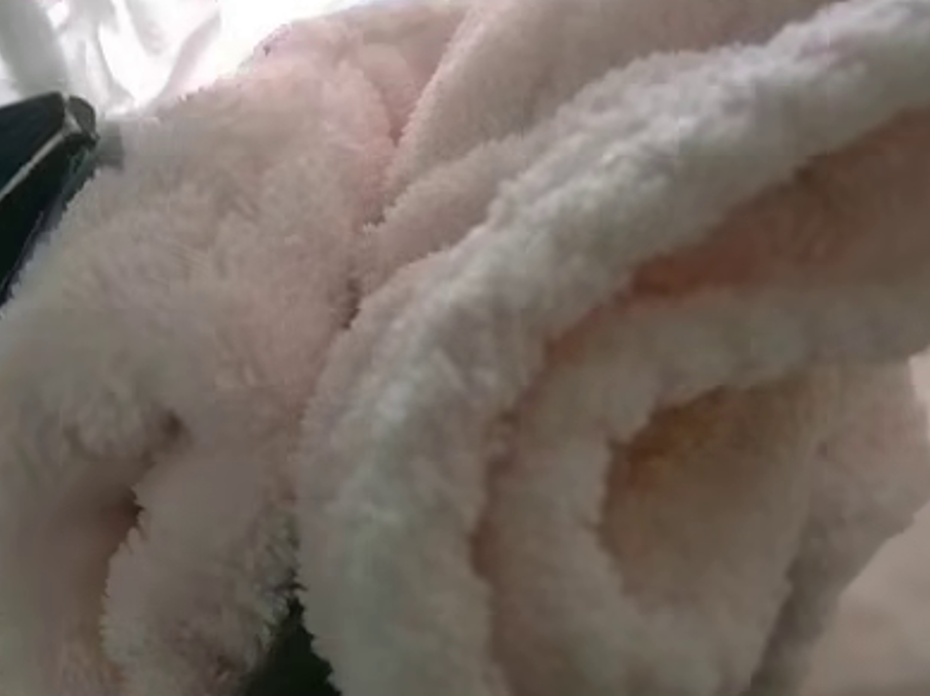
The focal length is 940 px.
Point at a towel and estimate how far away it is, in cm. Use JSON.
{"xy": [498, 321], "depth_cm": 5.4}
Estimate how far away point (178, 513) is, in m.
0.07
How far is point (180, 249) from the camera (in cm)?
7.1
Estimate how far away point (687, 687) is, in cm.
5.6
